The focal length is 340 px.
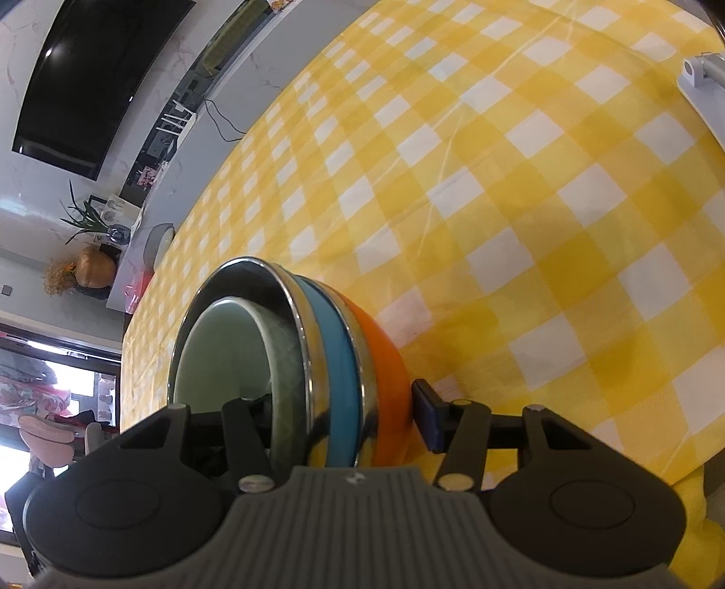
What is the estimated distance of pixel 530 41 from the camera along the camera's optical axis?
6.27 inches

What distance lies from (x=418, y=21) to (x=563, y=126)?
0.713 ft

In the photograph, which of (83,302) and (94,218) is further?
(83,302)

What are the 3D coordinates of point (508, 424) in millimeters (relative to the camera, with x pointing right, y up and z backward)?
(42, -33, -84)

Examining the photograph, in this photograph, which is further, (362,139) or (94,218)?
(94,218)

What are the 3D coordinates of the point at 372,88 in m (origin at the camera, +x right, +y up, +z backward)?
(0.013, 0.194, -0.260)

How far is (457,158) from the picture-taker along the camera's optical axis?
0.602 feet

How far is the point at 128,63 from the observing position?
99.0 cm

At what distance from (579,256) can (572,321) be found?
0.030 meters

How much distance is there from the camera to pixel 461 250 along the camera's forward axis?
0.170m

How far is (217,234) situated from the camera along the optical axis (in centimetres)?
40.0

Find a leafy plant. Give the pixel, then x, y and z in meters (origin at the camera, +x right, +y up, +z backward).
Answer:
(86, 218), at (-1.701, 0.548, -1.570)

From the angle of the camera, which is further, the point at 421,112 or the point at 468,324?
the point at 421,112

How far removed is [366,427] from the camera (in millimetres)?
96

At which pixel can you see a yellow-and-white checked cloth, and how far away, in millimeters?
(521,204), 152 millimeters

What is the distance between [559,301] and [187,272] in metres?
0.461

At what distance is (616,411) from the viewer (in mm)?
103

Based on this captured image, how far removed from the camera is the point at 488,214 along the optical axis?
163mm

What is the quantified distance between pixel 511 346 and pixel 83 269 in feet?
8.408
